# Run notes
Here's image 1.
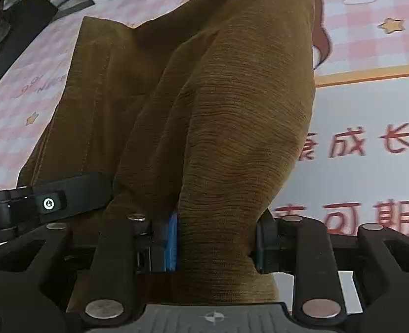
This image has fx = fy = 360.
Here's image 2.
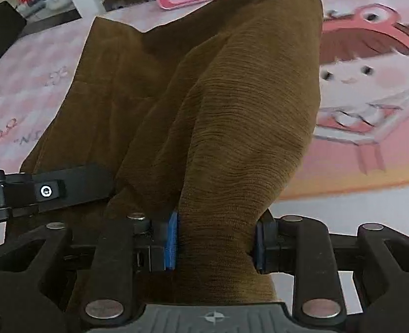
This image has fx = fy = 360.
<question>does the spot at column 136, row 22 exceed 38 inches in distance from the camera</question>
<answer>no</answer>
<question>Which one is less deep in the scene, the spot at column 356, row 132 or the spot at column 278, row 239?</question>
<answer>spot at column 278, row 239</answer>
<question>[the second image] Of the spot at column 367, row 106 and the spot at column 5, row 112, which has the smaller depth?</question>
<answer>spot at column 367, row 106</answer>
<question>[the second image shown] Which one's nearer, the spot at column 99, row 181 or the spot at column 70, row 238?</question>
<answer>spot at column 70, row 238</answer>
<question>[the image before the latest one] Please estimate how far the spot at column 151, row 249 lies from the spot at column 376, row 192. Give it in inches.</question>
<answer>7.1</answer>
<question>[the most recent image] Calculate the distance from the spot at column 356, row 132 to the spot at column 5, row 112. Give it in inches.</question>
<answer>17.2</answer>
